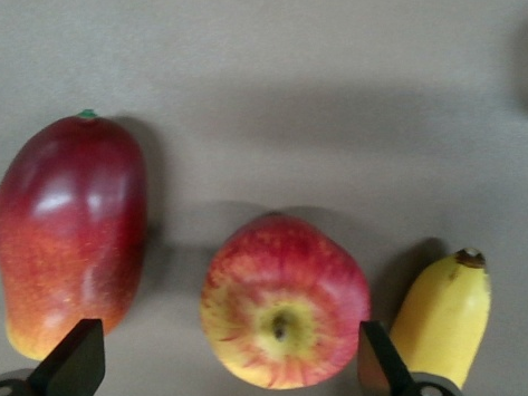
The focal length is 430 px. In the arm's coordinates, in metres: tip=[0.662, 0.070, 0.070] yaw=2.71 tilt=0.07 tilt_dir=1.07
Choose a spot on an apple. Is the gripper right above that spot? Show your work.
Apple: at (285, 301)
Where the gripper would land: (232, 331)
Offset right in the image ≈ 0.021 m
Offset up in the image ≈ 0.012 m
Image right, in the arm's axes = (cos(yaw), sin(yaw)) = (cos(2.71), sin(2.71)) = (-0.908, 0.418)
Image up, in the arm's axes = (-sin(yaw), cos(yaw)) = (-0.418, -0.908)
Move = offset right · image right + offset up · image up = 0.021 · (-0.908, 0.418) + 0.012 · (-0.418, -0.908) = (-0.024, -0.002) m
Target = tip + move = (0.662, 0.070) + (-0.024, -0.002) = (0.638, 0.068) m
Length of the move = √((-0.024)² + (-0.002)²) = 0.024 m
Lined up (within 0.02 m)? 0.024 ≥ 0.02, so no
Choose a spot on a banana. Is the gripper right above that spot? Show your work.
Banana: at (437, 331)
Where the gripper would land: (232, 331)
Offset right in the image ≈ 0.095 m
Offset up in the image ≈ -0.018 m
Image right, in the arm's axes = (cos(yaw), sin(yaw)) = (cos(2.71), sin(2.71)) = (-0.908, 0.418)
Image up, in the arm's axes = (-sin(yaw), cos(yaw)) = (-0.418, -0.908)
Move = offset right · image right + offset up · image up = 0.095 · (-0.908, 0.418) + (-0.018) · (-0.418, -0.908) = (-0.079, 0.056) m
Target = tip + move = (0.662, 0.070) + (-0.079, 0.056) = (0.583, 0.126) m
Length of the move = √((-0.079)² + 0.056²) = 0.097 m
Lined up (within 0.02 m)? 0.097 ≥ 0.02, so no
